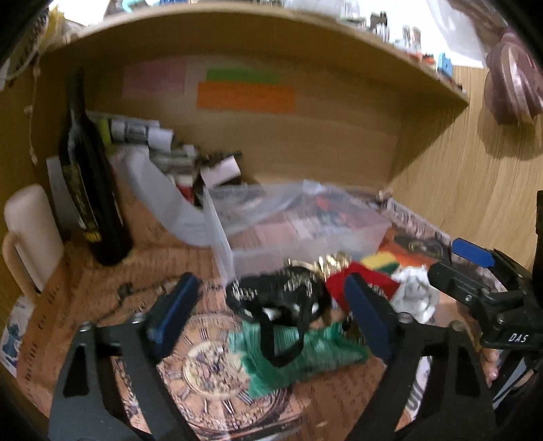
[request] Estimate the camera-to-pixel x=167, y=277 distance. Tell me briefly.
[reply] I'd say 244 mm.
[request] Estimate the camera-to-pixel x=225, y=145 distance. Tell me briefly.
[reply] I'd say 422 mm.
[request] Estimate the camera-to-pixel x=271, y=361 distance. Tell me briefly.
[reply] I'd say 114 mm.
